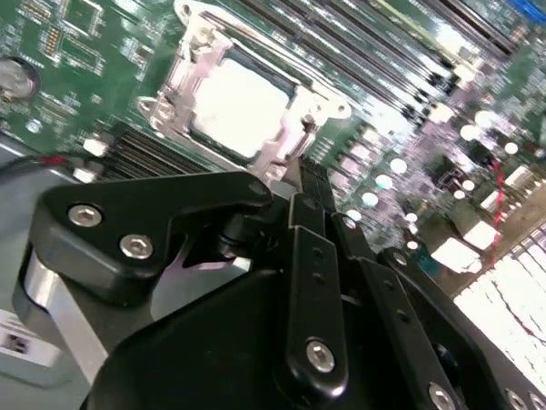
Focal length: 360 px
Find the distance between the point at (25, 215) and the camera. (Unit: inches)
Looking through the camera, the point at (25, 215) is about 7.3 in away.

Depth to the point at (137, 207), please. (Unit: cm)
The distance between the lens and the point at (137, 207) is 8.2 cm.

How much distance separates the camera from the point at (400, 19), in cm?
From the lens, the point at (400, 19) is about 17.1 cm away.

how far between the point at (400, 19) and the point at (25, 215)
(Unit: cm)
From the point at (400, 19) to the point at (25, 215) it is 21.2 cm.

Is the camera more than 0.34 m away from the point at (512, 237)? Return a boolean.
false

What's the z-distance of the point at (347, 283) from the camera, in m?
The point at (347, 283) is at a depth of 0.102 m.

